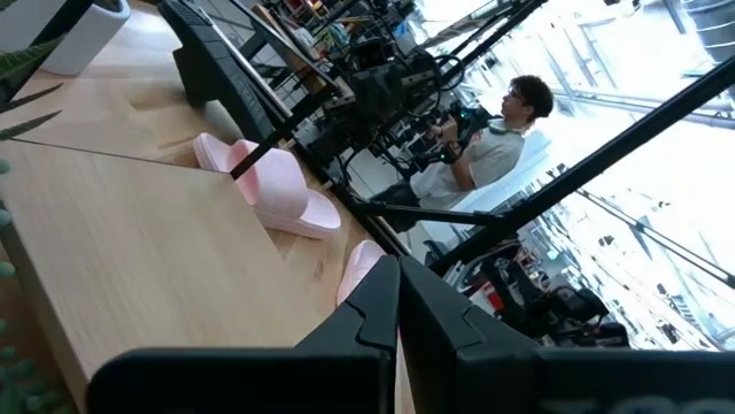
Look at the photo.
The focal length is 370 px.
Input: Quick one: depth of the spot at pixel x=583, y=94?
[A] 1.85 m
[B] 3.83 m
[C] 2.66 m
Output: [B] 3.83 m
Input: How far into the scene is the spot at pixel x=574, y=63, counting from the camera?
[A] 1.80 m
[B] 3.86 m
Output: [B] 3.86 m
Input: What's the camera depth reading for the spot at pixel x=689, y=259?
[A] 3.49 m
[B] 5.44 m
Output: [A] 3.49 m
